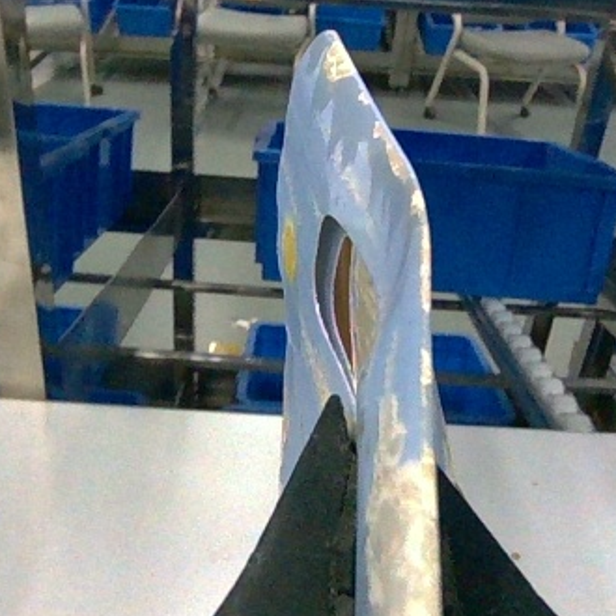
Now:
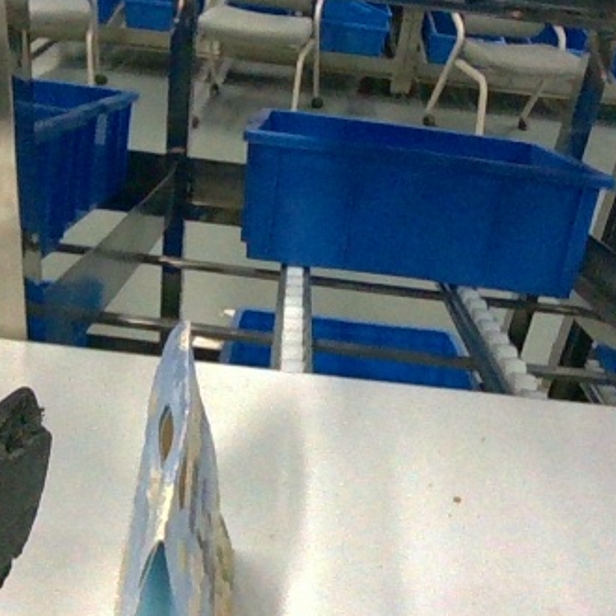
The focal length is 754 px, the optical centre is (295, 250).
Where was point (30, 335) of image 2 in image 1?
[49, 391]
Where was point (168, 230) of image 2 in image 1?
[178, 251]
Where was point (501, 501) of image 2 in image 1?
[561, 554]
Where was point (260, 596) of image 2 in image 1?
out of view
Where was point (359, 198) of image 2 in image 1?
hidden
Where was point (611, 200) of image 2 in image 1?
out of view
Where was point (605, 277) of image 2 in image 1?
out of view
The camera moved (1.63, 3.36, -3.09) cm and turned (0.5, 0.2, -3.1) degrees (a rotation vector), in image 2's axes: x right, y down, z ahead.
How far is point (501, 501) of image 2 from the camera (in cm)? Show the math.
In image 1: (561, 554)
Lens distortion: small
With the camera's turn undone = (561, 554) rotated by (-0.5, -0.2, 3.1) degrees = (542, 575)
Parallax in y = 575 − 501 = 74 px
Pixels from centre = 575 − 250 = 325 px
Depth = (focal length × move down − pixels from centre × move ahead) / parallax = (754 × 3.36 − 325 × (-3.09)) / 74 = (2533.44 − (-1004.25)) / 74 = 3537.69 / 74 = 47.8 cm
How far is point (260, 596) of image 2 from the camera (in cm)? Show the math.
In image 1: out of view, so can't triangulate
Depth ≈ 39.8 cm
